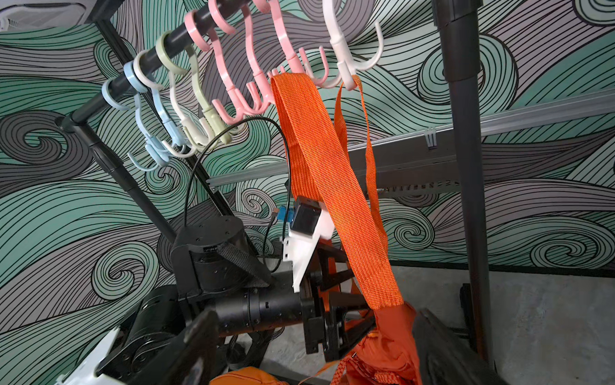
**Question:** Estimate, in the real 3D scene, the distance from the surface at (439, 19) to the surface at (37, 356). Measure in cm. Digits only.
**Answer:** 98

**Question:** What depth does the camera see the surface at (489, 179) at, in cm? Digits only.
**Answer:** 52

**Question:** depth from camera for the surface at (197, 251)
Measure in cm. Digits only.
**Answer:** 23

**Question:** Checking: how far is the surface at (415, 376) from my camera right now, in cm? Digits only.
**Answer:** 29

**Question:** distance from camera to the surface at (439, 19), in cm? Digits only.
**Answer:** 18

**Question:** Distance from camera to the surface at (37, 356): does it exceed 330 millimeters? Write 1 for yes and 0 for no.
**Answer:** 1

